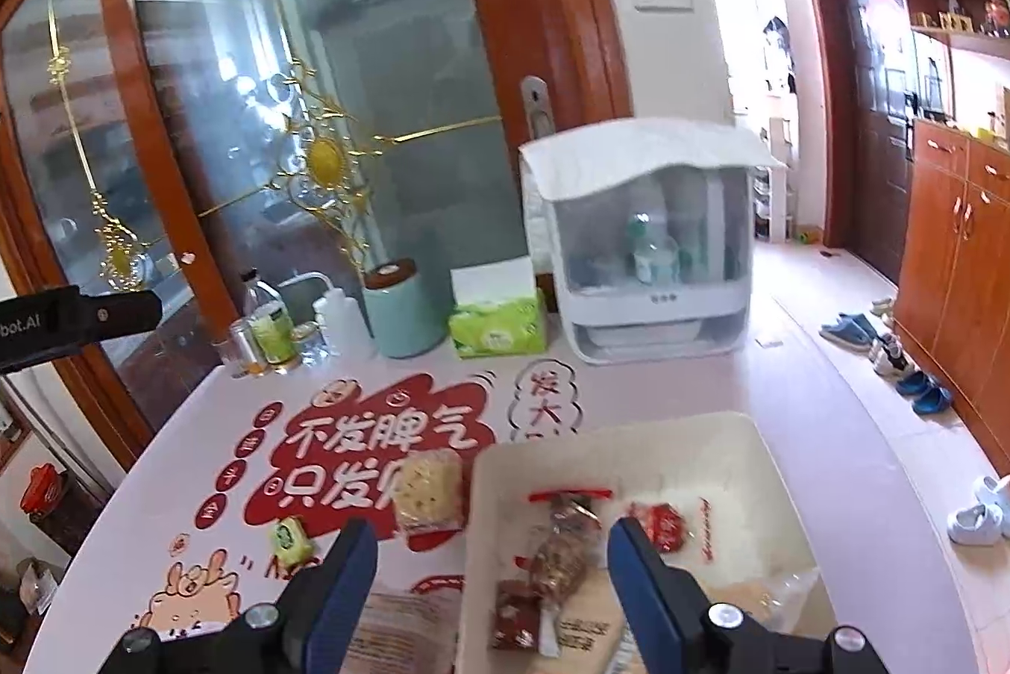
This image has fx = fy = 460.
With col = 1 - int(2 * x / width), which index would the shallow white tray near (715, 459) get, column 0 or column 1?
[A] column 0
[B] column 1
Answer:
[A] column 0
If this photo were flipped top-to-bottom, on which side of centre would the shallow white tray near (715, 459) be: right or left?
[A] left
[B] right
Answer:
[B] right
